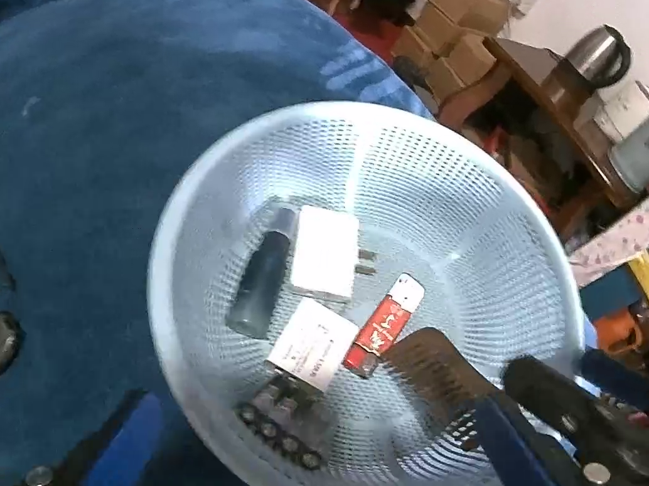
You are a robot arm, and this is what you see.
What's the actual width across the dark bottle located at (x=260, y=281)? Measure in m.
approximately 0.024 meters

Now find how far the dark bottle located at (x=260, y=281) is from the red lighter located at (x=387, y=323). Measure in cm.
approximately 8.8 centimeters

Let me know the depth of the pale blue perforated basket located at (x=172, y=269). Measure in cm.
approximately 17.2 centimeters

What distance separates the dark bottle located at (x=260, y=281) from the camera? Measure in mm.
approximately 235 millimeters

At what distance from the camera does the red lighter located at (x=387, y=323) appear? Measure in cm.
approximately 25.3 centimeters

